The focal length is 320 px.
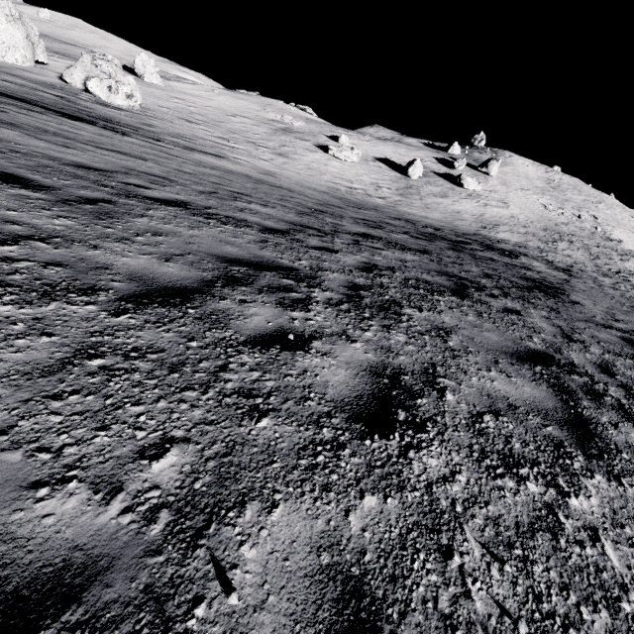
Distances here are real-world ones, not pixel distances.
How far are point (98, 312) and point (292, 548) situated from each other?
2.11 metres

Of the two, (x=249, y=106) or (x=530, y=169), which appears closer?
(x=249, y=106)

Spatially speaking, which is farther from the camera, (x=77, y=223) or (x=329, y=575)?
(x=77, y=223)

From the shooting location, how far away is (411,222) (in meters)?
20.1

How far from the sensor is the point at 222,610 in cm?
111

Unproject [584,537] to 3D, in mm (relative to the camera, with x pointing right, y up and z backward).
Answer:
(1601, -1317, -1895)

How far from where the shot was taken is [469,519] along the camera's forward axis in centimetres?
175

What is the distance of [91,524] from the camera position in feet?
3.98

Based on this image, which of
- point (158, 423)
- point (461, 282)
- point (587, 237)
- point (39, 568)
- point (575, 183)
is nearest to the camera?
point (39, 568)

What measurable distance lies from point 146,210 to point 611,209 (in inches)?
3061

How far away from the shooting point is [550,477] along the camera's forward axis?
7.48ft

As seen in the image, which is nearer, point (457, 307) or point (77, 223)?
point (77, 223)

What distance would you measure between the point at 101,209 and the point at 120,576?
4800 mm

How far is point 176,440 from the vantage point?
1643 millimetres

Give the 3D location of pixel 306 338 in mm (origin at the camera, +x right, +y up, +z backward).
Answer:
(-99, -203, -3018)

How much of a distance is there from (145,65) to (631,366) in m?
46.9

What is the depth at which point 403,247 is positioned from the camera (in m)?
10.2

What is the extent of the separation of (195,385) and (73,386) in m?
0.63

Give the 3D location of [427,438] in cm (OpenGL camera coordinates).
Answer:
(79, -86, -225)

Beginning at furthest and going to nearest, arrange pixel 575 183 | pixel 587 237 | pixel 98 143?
pixel 575 183
pixel 587 237
pixel 98 143

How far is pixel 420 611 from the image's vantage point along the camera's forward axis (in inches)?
50.8

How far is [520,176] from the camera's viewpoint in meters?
57.0

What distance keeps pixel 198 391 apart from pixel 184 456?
47 centimetres
